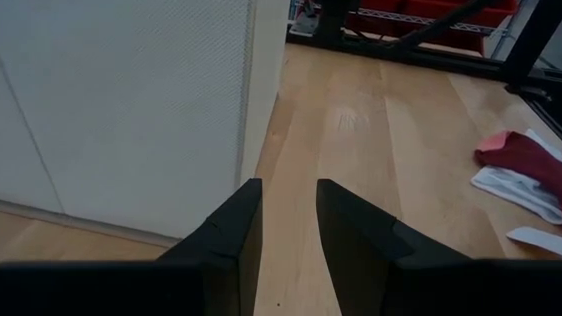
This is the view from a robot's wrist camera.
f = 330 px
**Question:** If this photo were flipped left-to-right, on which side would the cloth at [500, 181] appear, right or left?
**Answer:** left

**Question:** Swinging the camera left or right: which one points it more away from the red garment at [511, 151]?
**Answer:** left

